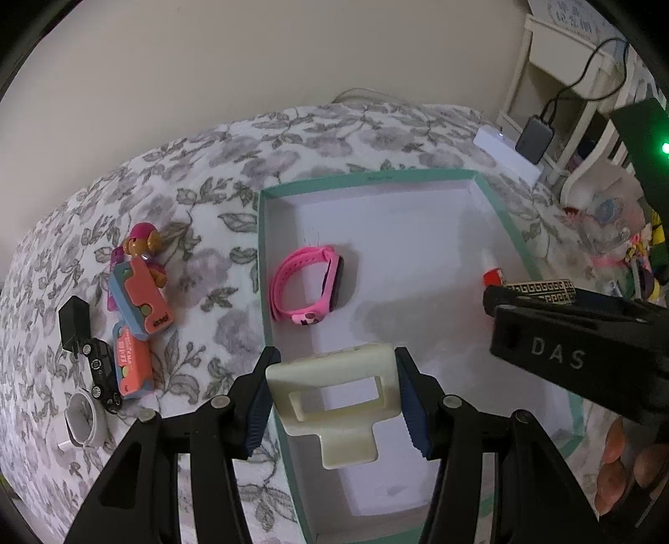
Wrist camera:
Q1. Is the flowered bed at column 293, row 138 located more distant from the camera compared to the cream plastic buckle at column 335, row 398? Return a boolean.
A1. true

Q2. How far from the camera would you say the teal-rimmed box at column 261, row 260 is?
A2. 186 mm

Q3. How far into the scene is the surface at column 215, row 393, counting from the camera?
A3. 169 mm

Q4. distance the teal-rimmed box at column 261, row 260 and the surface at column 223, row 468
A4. 155 mm

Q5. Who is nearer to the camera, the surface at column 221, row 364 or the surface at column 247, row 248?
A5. the surface at column 221, row 364

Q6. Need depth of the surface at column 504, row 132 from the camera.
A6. 403 mm

